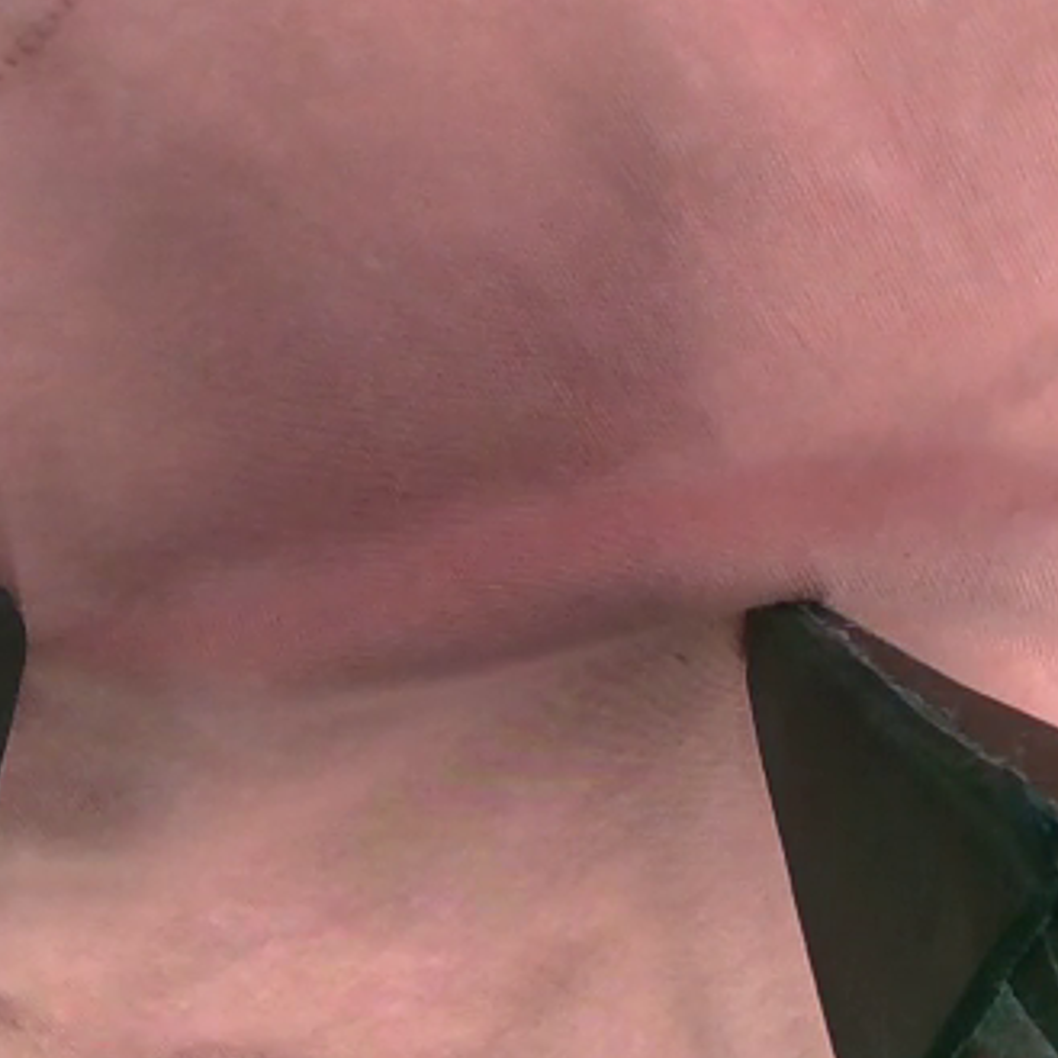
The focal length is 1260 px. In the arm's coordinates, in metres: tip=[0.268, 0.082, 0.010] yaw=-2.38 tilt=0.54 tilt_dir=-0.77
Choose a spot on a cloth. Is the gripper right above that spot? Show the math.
Cloth: pixel (413, 172)
Spot straight below the gripper: (379, 593)
Offset right in the image ≈ 0.004 m
Offset up in the image ≈ 0.051 m
Image right, in the arm's axes = (cos(yaw), sin(yaw)) = (cos(-2.38), sin(-2.38)) = (-0.724, -0.690)
Image up, in the arm's axes = (-sin(yaw), cos(yaw)) = (0.690, -0.724)
Move = offset right × image right + offset up × image up = 0.004 × (-0.724, -0.690) + 0.051 × (0.690, -0.724) = (0.032, -0.040) m
Target = tip + move = (0.268, 0.082) + (0.032, -0.040) = (0.300, 0.042) m
Distance to move = √(0.032² + (-0.040)²) = 0.051 m
Lined up (within 0.02 m)? 0.051 ≥ 0.02, so no
